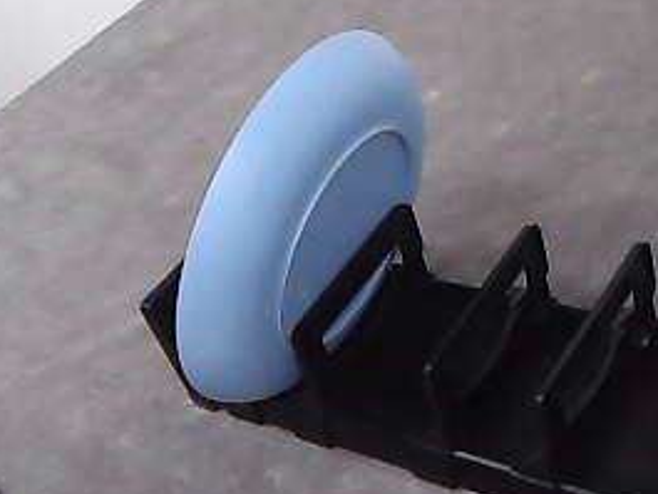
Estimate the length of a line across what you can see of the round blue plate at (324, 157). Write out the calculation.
True size ~ 18.0 cm
Edge pixels: (188, 379), (395, 55)
Size in the image = sqrt((395 - 188)**2 + (379 - 55)**2) = 384 px
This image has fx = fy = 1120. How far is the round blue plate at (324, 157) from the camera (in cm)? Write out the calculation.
Distance from the camera = focal length * true size / size in the image = 1120 * 18.0 / 384 = 52.5 cm
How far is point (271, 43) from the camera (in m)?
0.951
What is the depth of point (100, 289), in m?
0.751
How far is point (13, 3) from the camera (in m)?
1.448
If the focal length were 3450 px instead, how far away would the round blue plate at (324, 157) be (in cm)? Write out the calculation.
Distance from the camera = focal length * true size / size in the image = 3450 * 18.0 / 384 = 161.7 cm
